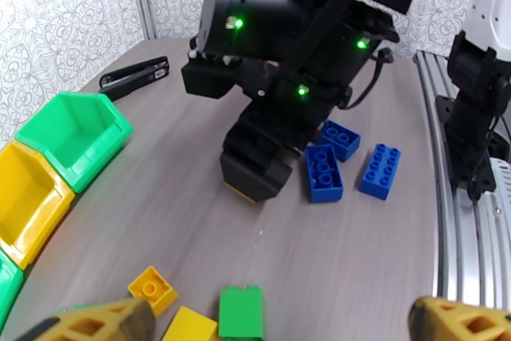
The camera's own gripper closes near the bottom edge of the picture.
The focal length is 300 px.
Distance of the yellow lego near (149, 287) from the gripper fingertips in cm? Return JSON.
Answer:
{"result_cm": 18.0}
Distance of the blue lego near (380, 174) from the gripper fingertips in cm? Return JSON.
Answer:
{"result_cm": 23.8}
